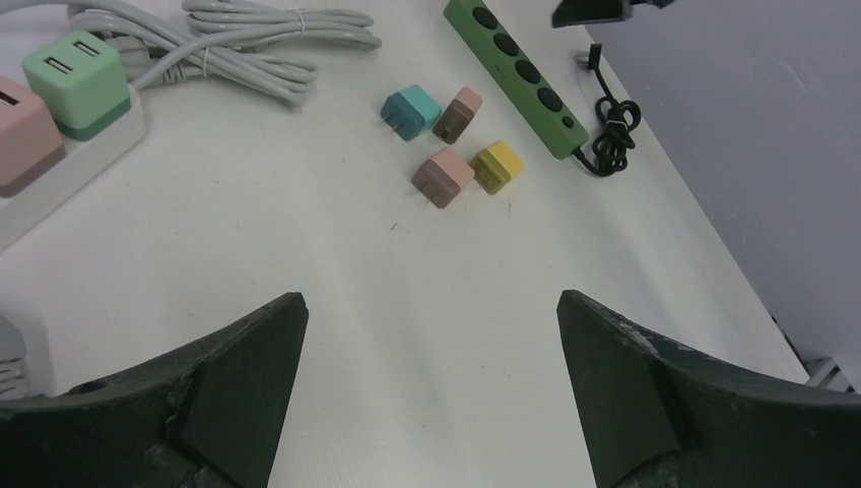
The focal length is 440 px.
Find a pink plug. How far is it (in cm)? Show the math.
Location: (444, 175)
Edge pixels: (424, 195), (461, 157)
Size in the image = sqrt((461 - 424)**2 + (195 - 157)**2) = 53 px
Real size ~ 5.1 cm
Distance from the camera = focal length * real size / size in the image = 440 * 5.1 / 53 = 42.3 cm
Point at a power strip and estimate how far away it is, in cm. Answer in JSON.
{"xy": [90, 155], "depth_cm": 26.6}
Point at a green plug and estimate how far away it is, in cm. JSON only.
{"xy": [73, 70], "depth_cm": 22.7}
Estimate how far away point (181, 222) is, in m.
0.295
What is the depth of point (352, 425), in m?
0.287
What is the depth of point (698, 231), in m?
0.606
